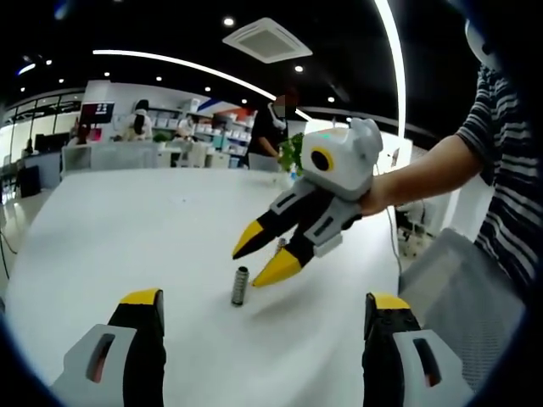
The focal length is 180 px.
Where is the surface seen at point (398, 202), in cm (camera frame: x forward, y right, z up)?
(20.5, 18.2, 1.2)

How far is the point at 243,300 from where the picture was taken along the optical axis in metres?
0.203

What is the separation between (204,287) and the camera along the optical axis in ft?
0.713

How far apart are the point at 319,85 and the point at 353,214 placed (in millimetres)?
4331

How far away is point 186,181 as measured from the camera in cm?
75.5

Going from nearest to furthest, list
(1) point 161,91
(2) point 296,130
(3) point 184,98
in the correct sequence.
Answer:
(1) point 161,91
(3) point 184,98
(2) point 296,130

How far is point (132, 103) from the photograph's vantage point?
10.003 feet

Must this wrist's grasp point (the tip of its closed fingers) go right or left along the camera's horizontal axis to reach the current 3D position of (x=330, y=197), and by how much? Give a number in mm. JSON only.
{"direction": "right", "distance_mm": 67}

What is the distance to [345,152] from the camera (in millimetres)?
144

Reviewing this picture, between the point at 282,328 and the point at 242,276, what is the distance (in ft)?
0.264

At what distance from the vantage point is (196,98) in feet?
13.529

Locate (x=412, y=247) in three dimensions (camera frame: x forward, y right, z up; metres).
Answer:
(2.618, 2.809, -0.712)

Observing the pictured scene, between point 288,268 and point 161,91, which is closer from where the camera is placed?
point 288,268

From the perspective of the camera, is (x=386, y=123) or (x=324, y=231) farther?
(x=386, y=123)

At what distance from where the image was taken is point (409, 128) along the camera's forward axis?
289.4cm

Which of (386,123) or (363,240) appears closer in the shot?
(363,240)

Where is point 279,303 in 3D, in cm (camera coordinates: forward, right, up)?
(21.8, 1.5, -12.5)

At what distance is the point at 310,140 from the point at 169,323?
24.5 cm

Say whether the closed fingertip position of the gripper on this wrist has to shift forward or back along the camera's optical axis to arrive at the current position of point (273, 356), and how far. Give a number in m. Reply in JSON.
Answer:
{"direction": "forward", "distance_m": 0.023}

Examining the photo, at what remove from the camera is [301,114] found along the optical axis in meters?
4.828

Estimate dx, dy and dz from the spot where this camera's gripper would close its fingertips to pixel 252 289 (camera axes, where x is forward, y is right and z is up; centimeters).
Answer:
(12.0, -2.6, -5.3)

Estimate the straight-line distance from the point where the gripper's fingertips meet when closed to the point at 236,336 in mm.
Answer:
94

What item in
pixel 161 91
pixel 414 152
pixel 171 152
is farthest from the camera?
pixel 161 91

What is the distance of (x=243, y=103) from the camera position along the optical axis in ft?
15.878

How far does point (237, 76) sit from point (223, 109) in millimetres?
1314

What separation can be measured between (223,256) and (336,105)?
497.1 centimetres

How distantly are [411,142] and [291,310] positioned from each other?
16.000 feet
